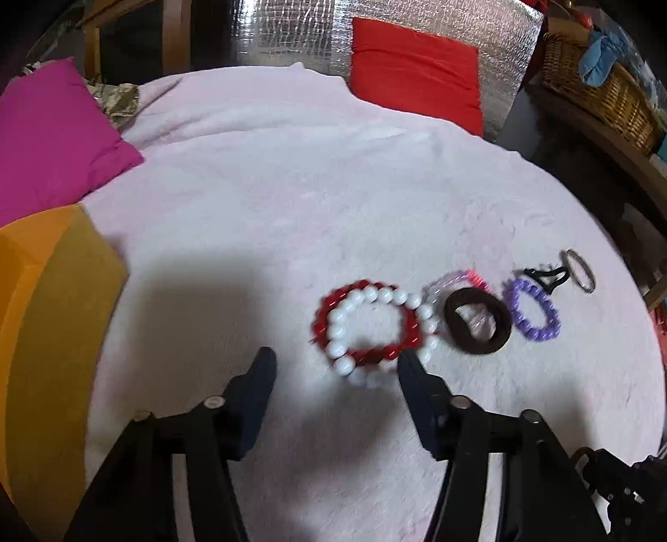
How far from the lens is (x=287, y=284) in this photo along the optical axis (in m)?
0.152

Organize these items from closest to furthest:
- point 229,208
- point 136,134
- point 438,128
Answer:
point 229,208
point 136,134
point 438,128

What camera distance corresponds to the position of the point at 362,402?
115 millimetres

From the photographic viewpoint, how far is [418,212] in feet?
0.690

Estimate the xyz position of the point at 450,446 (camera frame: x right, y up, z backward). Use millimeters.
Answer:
(36, -53, -60)

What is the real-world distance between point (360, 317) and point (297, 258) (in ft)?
0.181

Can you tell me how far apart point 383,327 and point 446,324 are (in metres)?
0.039

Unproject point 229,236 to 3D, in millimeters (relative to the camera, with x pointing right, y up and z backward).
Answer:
(-72, 25, -170)

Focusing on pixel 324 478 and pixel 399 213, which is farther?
pixel 399 213

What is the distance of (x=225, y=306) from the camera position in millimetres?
136

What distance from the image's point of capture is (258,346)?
0.126 meters

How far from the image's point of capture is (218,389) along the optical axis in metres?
0.107

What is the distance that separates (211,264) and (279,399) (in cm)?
9.4

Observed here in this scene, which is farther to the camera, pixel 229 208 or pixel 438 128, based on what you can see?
pixel 438 128

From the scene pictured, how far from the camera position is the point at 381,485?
86mm

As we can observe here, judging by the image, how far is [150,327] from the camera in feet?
0.388

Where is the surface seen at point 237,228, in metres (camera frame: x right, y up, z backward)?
(-0.068, 0.031, -0.175)

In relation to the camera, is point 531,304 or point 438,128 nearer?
point 531,304

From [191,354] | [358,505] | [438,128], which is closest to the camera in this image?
[358,505]

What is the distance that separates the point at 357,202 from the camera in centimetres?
20.9

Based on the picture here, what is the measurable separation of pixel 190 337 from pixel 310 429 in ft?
0.258

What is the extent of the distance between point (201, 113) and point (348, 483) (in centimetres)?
47.3

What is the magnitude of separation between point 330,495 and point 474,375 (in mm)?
103
